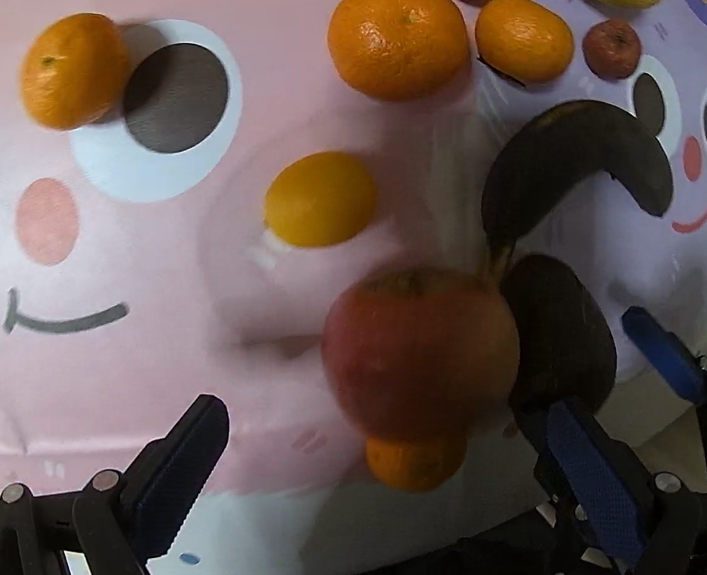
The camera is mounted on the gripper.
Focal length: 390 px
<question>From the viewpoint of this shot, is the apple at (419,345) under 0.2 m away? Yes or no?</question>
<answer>yes</answer>
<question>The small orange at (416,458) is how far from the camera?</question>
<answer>0.142 m</answer>
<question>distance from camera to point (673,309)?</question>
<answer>0.214 m</answer>
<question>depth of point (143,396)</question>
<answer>0.144 m</answer>
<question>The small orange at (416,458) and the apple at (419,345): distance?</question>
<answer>0.067 m</answer>
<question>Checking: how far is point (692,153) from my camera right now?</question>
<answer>0.179 m</answer>
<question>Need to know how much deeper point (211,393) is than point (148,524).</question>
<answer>0.085 m</answer>
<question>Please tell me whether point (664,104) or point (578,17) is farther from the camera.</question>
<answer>point (664,104)</answer>
